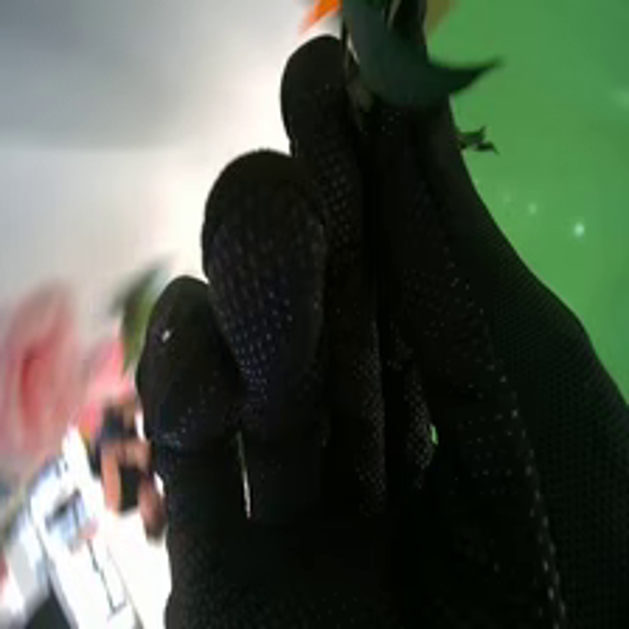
- What's the range from the camera to the surface at (x=21, y=259)?
A: 38 centimeters
B: 20 centimeters
C: 10 centimeters
D: 72 centimeters
- C
- Estimate depth: the surface at (x=116, y=153).
A: 5 centimeters
B: 41 centimeters
C: 21 centimeters
D: 11 centimeters
- D
- Distance of the surface at (x=124, y=178) from the lens?
A: 12 centimeters
B: 8 centimeters
- A
- Would you say the surface at (x=285, y=46) lies more than 32 centimeters from where the camera is?
A: Yes
B: No
- B
- At what distance from the camera does the surface at (x=26, y=343) appear?
A: 13 centimeters
B: 18 centimeters
- A
- How far back from the lens is the surface at (x=1, y=217)?
A: 6 centimeters
B: 9 centimeters
- B
- Work out how far the surface at (x=37, y=217) is from the camera's viewpoint.
A: 29 centimeters
B: 10 centimeters
C: 20 centimeters
D: 14 centimeters
- B
